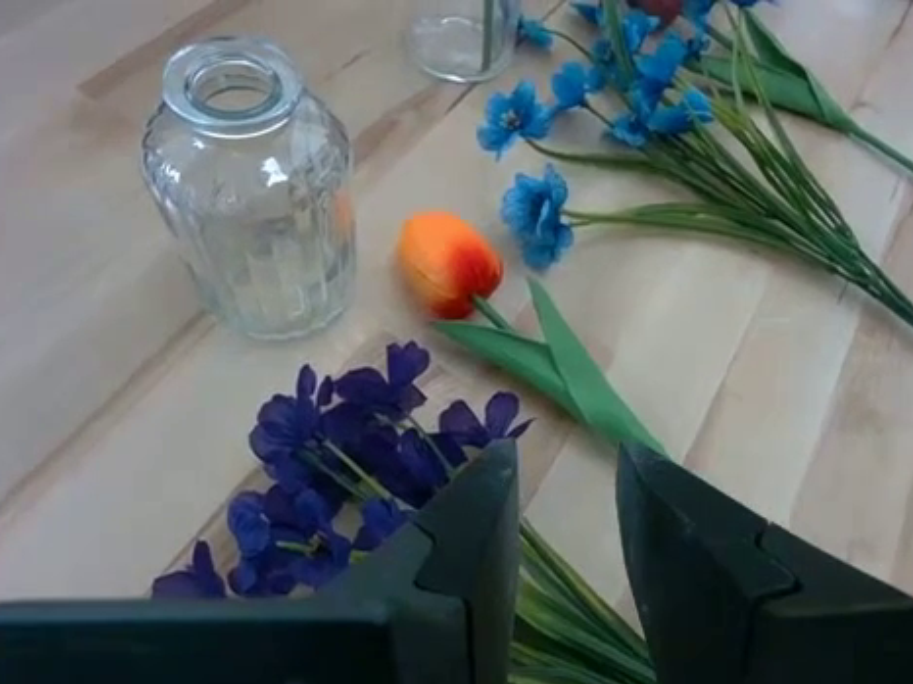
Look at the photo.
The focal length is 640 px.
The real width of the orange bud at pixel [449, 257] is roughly 4.0 centimeters.
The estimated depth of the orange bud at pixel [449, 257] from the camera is 23.9 centimeters.
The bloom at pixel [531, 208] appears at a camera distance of 26.4 centimeters.
